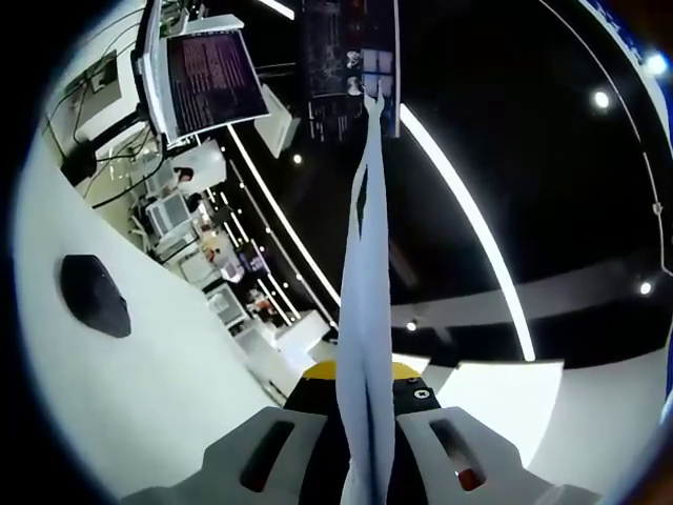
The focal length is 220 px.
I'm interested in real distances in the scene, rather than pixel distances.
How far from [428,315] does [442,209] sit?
1613 millimetres

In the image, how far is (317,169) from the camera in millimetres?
3234

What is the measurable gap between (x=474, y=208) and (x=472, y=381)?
250.8 cm

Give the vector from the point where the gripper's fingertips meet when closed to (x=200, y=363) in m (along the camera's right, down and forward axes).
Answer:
(-0.289, 0.155, 0.173)

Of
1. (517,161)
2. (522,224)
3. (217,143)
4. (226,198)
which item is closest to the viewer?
(517,161)

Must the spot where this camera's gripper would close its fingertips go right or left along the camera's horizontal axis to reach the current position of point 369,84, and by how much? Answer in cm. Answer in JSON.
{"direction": "right", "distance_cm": 4.2}

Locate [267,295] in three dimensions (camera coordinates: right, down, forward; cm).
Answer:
(-266.3, 125.5, 616.7)

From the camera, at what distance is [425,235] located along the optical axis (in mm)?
2564

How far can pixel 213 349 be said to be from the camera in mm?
463

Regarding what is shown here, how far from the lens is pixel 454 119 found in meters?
1.681

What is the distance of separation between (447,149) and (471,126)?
364mm

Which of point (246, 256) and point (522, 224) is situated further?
point (246, 256)

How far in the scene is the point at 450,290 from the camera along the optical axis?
8.597 feet

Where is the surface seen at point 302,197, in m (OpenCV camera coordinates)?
(-0.984, -1.010, 3.841)

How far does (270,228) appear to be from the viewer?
5.397 meters

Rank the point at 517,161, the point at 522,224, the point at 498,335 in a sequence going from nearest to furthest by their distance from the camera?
the point at 517,161 → the point at 522,224 → the point at 498,335

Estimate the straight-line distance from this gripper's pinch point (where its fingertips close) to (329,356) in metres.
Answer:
6.528

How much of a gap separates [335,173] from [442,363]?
352.6 cm

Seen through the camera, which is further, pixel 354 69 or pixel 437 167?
pixel 437 167

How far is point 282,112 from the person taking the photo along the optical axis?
8.121 feet

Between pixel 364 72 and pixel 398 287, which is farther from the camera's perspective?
pixel 398 287

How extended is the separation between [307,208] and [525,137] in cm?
350.6

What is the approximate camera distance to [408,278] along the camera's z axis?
306.3cm

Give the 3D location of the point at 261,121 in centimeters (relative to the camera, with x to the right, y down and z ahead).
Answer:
(-154.5, -212.9, 288.3)

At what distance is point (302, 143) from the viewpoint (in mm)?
3116

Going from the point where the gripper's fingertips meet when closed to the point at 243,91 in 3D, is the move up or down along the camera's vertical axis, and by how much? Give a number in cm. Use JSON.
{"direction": "up", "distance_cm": 40.7}

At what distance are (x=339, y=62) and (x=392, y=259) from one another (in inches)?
110.40
